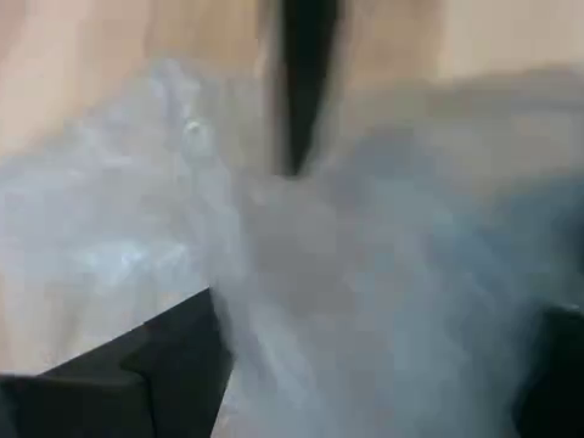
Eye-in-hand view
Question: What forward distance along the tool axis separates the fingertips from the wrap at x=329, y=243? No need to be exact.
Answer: 3 inches

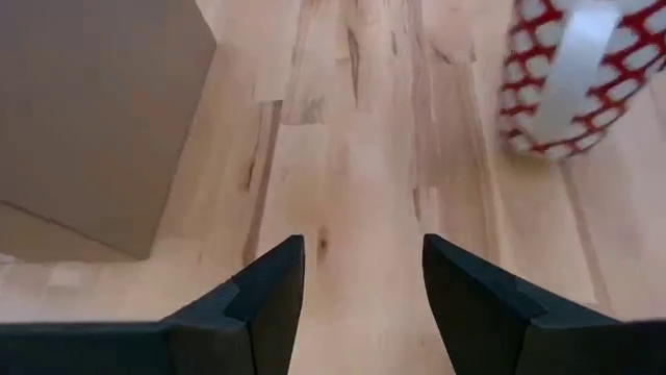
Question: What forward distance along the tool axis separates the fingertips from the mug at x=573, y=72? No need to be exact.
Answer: 4 inches

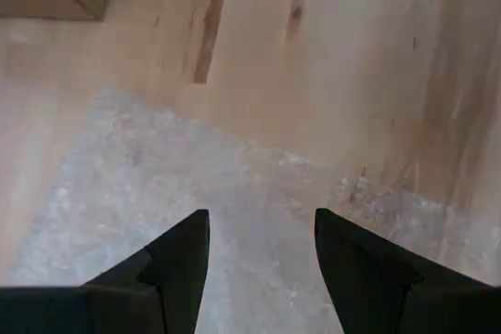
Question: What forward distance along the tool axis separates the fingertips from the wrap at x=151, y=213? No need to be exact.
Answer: 3 inches

